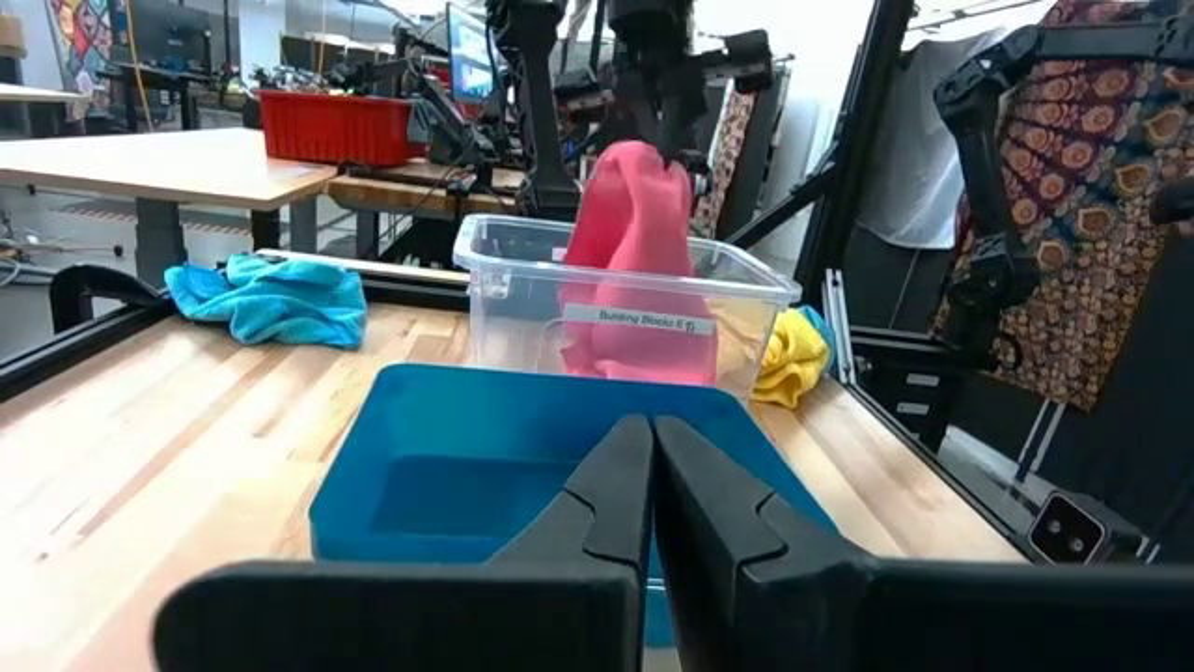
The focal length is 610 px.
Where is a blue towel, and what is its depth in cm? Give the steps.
Location: (291, 301)
Edges: (263, 341), (266, 262)
Size in pixels = √((266 - 263)² + (341 - 262)²) = 79 px
Real size ≈ 7.9 cm
Depth = focal length × real size / size in pixels = 610 × 7.9 / 79 = 61.0 cm
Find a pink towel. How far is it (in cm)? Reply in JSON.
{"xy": [644, 338], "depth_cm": 44.7}
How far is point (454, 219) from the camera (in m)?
1.826
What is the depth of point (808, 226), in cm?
78.4
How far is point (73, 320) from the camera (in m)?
0.575
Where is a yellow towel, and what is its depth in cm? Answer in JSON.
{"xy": [797, 348], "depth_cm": 65.8}
